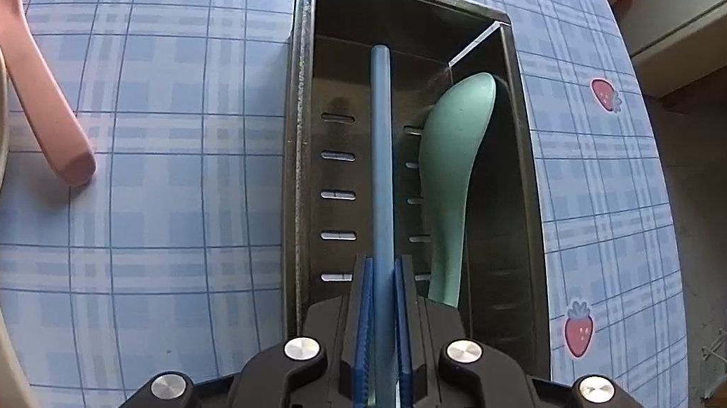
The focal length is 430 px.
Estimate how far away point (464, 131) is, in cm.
16.3
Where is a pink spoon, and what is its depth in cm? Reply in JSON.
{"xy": [62, 140], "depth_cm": 11.6}
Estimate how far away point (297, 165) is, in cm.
12.3
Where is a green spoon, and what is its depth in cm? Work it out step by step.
Pixel: (456, 124)
Edge pixels: (431, 266), (465, 78)
Size in pixels = sqrt((465 - 431)^2 + (266 - 78)^2) = 191 px
Physical size ≈ 7.8 cm
Distance = focal length * physical size / size in pixels = 430 * 7.8 / 191 = 17.6 cm
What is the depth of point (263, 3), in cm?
18.0
